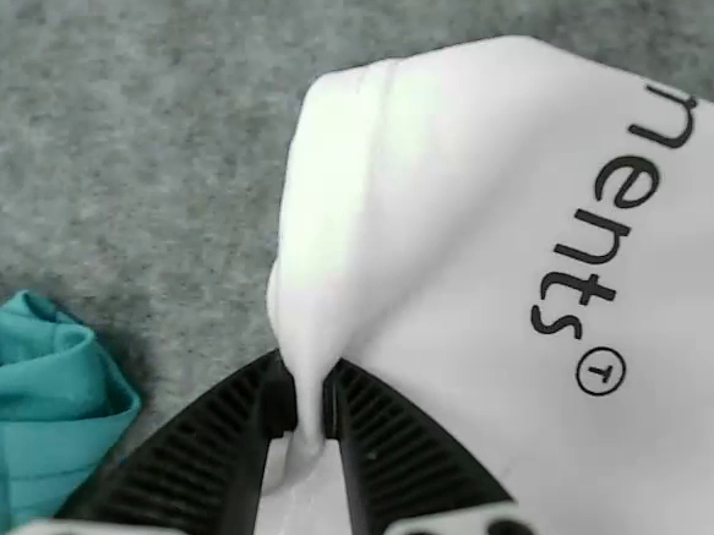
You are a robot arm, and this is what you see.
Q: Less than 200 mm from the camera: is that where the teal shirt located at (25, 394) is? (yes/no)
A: Yes
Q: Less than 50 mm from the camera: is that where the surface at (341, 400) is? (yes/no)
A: No
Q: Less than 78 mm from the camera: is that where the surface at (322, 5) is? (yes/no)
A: No
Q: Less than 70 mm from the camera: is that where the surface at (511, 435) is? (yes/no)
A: No
